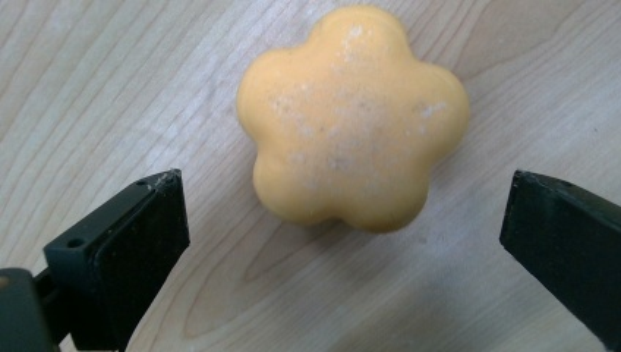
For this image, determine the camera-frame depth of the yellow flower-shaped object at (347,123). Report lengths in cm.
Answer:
8.2 centimetres
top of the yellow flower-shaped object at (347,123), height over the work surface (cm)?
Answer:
3.4 centimetres
